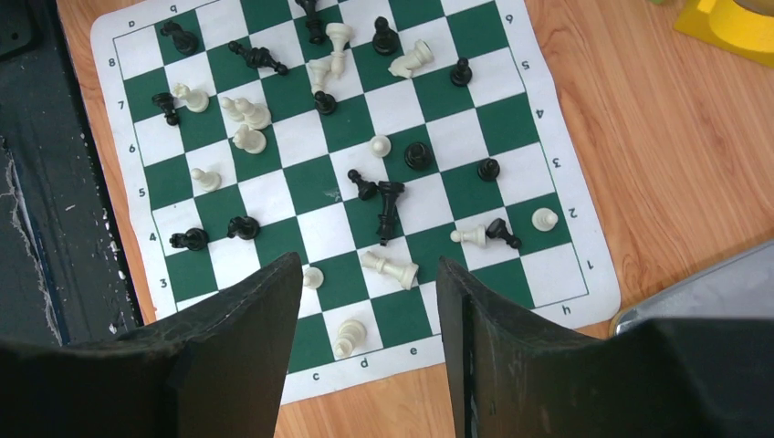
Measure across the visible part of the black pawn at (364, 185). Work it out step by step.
Actual size ≈ 2.3 cm
Opposite edges: (356, 170), (370, 197)
Size in the image = √((370 − 356)² + (197 − 170)²) = 30 px
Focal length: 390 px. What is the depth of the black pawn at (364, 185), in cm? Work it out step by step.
Distance = focal length × actual size ÷ size in the image = 390 × 2.3 ÷ 30 = 29.9 cm
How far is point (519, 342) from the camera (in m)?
0.062
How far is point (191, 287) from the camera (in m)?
0.300
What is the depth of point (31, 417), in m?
0.039
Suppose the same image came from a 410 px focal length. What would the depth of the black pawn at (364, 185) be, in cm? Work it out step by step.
Distance = focal length × actual size ÷ size in the image = 410 × 2.3 ÷ 30 = 31.4 cm
